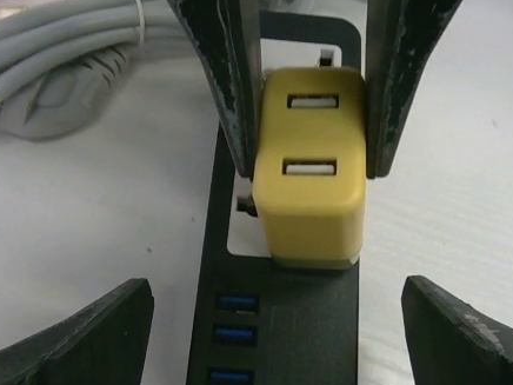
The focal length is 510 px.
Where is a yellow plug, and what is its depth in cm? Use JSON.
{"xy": [308, 180], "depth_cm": 11.5}
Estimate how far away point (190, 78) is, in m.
0.232
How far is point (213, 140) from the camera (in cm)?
21.7
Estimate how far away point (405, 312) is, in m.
0.148
